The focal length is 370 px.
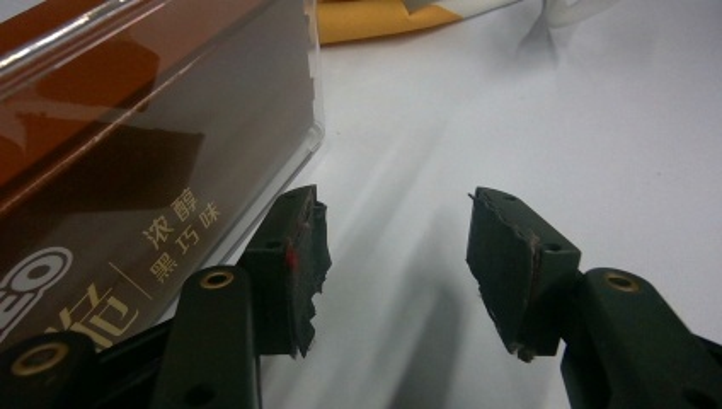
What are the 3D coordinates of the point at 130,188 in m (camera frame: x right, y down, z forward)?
(-0.050, -0.004, 0.079)

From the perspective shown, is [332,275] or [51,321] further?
[332,275]

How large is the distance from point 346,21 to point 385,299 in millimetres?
129

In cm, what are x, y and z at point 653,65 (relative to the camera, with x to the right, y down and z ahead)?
(14.9, -7.1, 18.8)

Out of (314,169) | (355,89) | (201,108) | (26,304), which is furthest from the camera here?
(355,89)

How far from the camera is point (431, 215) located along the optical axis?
0.440ft

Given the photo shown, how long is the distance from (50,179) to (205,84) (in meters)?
0.038

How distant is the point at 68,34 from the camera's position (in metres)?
0.057

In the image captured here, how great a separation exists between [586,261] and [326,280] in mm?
88

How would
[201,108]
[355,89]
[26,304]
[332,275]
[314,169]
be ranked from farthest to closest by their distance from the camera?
[355,89] > [314,169] > [332,275] > [201,108] > [26,304]

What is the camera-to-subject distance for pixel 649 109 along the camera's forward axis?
168mm

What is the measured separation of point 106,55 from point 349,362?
92mm

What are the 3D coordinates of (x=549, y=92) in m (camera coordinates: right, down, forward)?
(0.088, -0.053, 0.173)

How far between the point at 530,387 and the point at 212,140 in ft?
0.362

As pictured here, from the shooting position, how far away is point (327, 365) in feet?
0.344

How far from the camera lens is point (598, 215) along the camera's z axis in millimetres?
136

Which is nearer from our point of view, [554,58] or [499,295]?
[499,295]

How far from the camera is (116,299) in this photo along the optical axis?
88mm

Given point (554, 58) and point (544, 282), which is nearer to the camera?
point (544, 282)

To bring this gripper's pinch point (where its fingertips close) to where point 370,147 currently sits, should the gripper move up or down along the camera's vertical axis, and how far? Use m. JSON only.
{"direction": "up", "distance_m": 0.025}

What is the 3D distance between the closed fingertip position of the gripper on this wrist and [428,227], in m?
0.025

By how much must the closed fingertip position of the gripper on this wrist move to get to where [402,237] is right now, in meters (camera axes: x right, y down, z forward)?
(0.005, 0.009, 0.017)

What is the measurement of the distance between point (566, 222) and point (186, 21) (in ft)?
0.435

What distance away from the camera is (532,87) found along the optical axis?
17.5 centimetres

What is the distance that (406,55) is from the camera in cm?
18.6

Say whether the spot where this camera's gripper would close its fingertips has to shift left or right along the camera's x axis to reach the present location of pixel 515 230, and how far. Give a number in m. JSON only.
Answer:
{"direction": "right", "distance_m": 0.022}

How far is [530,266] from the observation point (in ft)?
0.230
